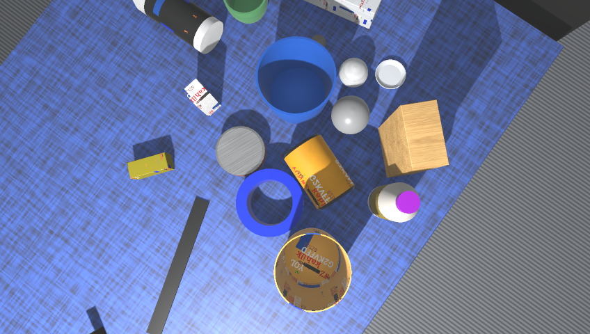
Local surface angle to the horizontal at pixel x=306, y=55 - 85°
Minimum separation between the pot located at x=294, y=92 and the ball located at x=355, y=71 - 2cm
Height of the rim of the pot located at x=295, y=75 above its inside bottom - 11cm
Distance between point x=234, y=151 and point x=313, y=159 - 14cm
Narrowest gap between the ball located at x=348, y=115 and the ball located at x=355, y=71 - 2cm
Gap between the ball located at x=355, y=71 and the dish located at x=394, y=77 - 2cm
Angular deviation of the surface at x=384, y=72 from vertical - 89°
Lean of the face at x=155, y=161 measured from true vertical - 90°
